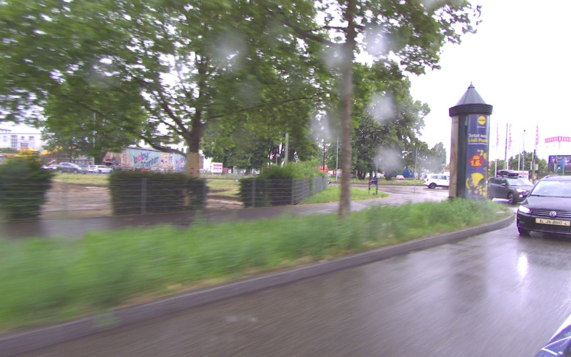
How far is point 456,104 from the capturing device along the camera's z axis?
15.1m

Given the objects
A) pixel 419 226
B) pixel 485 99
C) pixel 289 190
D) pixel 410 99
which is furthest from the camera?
pixel 410 99

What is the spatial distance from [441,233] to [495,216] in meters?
4.89

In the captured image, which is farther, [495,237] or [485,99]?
[485,99]

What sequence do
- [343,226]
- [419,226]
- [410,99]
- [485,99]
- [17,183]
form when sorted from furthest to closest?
1. [410,99]
2. [485,99]
3. [17,183]
4. [419,226]
5. [343,226]

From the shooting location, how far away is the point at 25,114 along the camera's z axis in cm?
1498

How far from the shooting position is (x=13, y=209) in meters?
10.1

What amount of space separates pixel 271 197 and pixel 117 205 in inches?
278

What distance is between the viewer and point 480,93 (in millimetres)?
14888

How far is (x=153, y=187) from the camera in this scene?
13.0 meters

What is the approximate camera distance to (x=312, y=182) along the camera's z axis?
74.8 feet

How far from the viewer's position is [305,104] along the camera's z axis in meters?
16.8

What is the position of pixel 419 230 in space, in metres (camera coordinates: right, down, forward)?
(3.18, 1.20, 8.41)

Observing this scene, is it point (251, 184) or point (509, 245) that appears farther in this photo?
point (251, 184)

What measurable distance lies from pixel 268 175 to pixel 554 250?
1231cm

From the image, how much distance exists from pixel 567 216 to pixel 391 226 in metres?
4.48

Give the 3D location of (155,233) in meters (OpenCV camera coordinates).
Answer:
(-3.03, 1.24, 8.04)

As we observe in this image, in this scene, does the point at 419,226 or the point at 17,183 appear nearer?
the point at 419,226

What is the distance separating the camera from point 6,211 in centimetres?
1009

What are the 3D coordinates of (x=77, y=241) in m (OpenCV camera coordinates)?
(-4.29, 1.25, 7.06)

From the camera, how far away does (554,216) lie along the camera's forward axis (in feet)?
29.5

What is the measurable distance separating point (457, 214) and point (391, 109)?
5922 cm

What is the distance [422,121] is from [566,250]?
2587 inches
